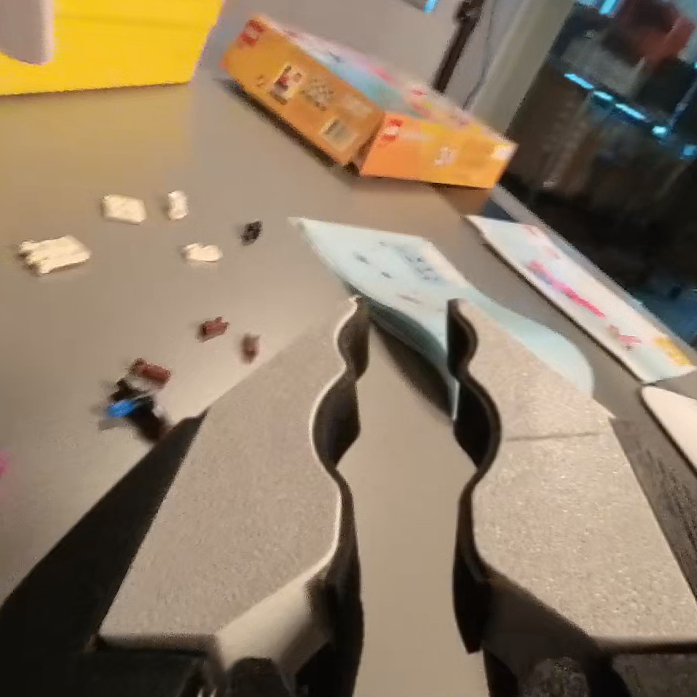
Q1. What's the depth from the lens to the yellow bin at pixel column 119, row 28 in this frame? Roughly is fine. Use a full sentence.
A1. From the viewpoint of this photo, the yellow bin at pixel column 119, row 28 is 42 cm away.

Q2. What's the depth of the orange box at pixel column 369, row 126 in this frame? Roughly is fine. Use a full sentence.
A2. The estimated depth of the orange box at pixel column 369, row 126 from the camera is 50 cm.

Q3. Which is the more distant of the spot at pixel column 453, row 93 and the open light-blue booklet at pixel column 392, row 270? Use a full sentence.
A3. Of the two, the spot at pixel column 453, row 93 and the open light-blue booklet at pixel column 392, row 270, the farther is the spot at pixel column 453, row 93.

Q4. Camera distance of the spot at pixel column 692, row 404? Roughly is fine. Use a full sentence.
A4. From where the picture was taken, the spot at pixel column 692, row 404 is about 43 cm away.

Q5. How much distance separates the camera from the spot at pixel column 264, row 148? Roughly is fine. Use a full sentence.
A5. The image puts the spot at pixel column 264, row 148 at a depth of 49 cm.

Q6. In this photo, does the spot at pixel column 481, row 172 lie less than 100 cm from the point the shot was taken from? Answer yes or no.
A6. Yes

